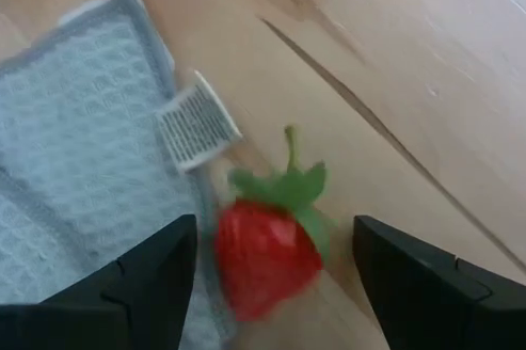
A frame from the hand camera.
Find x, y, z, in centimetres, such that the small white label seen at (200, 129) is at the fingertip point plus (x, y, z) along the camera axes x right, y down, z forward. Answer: [-2.7, -3.2, 0.4]
